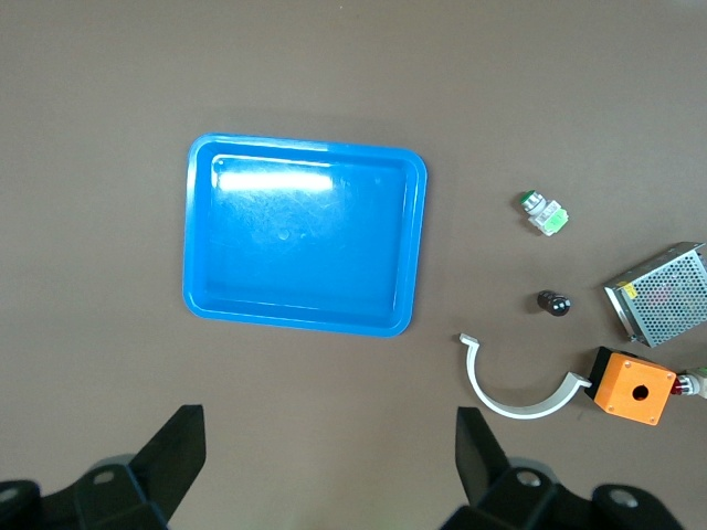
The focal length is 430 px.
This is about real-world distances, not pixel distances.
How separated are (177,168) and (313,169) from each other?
201 mm

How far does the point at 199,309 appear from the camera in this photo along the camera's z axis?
2.052 feet

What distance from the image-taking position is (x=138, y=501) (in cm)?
9.1

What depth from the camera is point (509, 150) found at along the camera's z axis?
0.598m

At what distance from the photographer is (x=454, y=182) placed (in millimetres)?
608

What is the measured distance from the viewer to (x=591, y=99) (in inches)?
22.99

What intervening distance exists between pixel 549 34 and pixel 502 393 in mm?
513

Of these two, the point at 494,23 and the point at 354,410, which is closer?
the point at 494,23

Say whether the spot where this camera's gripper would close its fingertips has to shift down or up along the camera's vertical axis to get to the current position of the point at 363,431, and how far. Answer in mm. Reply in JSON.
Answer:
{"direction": "down", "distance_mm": 189}

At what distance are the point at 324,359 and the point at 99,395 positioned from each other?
0.369m

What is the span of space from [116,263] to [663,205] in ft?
2.638

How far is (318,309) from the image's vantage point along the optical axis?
2.102 ft

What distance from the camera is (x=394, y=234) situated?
0.621 meters

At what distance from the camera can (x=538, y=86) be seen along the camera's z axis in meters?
0.585

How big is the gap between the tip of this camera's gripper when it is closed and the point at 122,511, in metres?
0.087

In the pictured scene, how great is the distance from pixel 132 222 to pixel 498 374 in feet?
1.959

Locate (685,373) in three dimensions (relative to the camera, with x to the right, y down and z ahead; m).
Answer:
(0.474, 0.150, 0.612)

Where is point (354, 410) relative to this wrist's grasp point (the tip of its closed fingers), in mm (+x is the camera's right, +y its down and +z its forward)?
(6, 155, 496)

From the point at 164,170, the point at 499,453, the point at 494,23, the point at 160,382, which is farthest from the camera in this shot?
the point at 160,382

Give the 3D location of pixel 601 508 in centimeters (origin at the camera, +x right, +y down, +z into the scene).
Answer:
(5.4, 5.3, 9.3)

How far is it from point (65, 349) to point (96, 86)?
0.405 meters

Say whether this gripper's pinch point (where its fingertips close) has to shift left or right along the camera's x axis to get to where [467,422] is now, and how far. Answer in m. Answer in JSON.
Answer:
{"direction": "right", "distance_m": 0.046}

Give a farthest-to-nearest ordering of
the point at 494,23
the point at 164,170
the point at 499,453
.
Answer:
the point at 164,170 > the point at 494,23 > the point at 499,453

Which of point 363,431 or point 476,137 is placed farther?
point 363,431

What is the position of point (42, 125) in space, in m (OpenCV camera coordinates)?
(-0.465, -0.214, 0.628)

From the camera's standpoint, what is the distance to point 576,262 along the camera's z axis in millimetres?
614

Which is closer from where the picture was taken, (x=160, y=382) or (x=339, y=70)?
(x=339, y=70)
